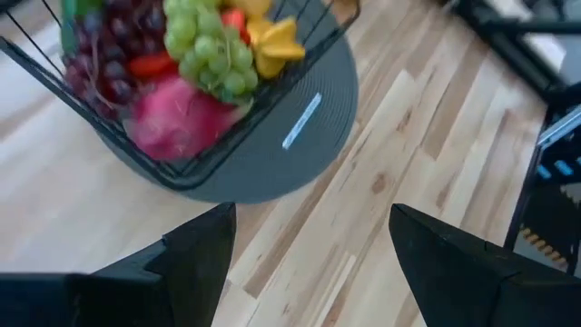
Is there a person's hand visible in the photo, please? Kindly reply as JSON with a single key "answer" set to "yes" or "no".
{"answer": "no"}

In the real world, how wide is the pink dragon fruit at (177, 123)?
8.1 cm

I'd like the distance from the camera to the pink dragon fruit at (177, 123).
27.0 cm

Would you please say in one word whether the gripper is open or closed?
Open

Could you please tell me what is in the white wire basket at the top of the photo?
The basket is black; it holds fruit.

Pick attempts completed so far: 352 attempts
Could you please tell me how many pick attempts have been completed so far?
So far, 352 pick attempts have been completed.

